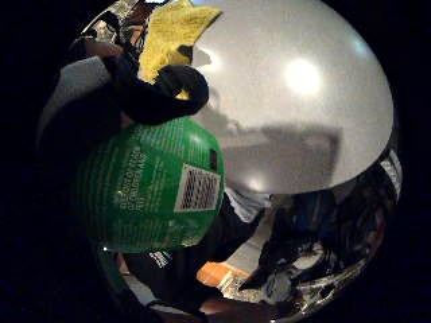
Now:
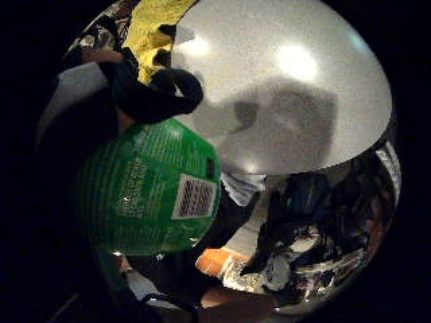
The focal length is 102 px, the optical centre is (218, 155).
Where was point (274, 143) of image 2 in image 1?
[281, 162]
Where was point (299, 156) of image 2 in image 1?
[305, 175]
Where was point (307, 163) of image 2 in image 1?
[313, 182]
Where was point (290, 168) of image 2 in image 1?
[296, 187]
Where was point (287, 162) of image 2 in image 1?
[293, 180]
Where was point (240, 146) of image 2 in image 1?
[248, 164]
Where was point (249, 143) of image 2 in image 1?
[257, 162]
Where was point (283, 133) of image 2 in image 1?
[290, 153]
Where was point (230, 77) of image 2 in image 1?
[241, 98]
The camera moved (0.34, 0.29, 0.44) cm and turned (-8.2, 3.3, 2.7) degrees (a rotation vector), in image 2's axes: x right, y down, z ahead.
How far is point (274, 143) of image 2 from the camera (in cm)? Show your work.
In image 1: (281, 162)
Lens distortion: too large to triangulate
Estimated depth ≈ 9.7 cm
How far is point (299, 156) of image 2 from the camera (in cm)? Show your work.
In image 1: (305, 175)
Lens distortion: too large to triangulate
Estimated depth ≈ 8.9 cm
